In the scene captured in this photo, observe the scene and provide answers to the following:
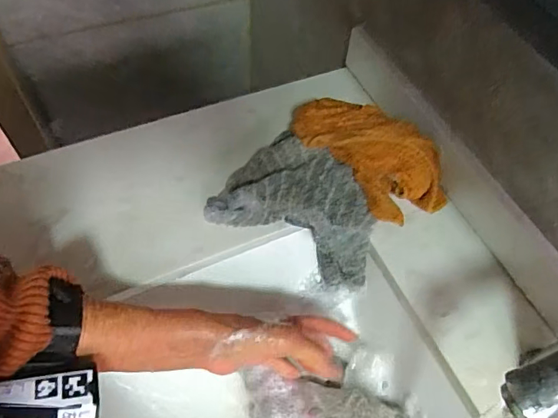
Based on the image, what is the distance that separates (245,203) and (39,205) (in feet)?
0.650

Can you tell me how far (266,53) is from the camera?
3.148 ft

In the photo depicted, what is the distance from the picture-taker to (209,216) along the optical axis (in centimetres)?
44.0

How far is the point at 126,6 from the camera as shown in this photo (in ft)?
2.484

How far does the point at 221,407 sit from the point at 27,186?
0.949ft

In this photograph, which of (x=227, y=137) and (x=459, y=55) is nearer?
(x=459, y=55)

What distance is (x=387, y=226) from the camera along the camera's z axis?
1.480ft

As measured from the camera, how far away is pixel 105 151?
0.493 metres

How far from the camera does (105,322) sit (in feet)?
1.120

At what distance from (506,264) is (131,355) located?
327 millimetres

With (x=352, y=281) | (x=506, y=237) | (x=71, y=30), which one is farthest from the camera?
(x=71, y=30)

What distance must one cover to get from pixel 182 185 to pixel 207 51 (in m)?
0.511

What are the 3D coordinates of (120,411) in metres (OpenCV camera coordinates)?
(-0.137, 0.177, 0.416)

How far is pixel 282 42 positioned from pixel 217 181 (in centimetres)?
54.9

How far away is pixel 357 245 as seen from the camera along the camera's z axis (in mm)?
444

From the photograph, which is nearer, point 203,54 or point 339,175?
point 339,175

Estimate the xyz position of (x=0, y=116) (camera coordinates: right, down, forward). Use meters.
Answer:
(-0.470, -0.157, 0.817)

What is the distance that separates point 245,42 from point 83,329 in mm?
731

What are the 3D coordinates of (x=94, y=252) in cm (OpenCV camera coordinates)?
(-16.5, 3.9, 43.1)

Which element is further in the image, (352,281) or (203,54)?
(203,54)

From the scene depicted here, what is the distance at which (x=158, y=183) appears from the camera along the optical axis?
1.543ft

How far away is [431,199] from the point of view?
450 mm

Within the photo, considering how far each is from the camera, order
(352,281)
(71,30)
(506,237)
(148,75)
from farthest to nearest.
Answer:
(148,75) → (71,30) → (352,281) → (506,237)
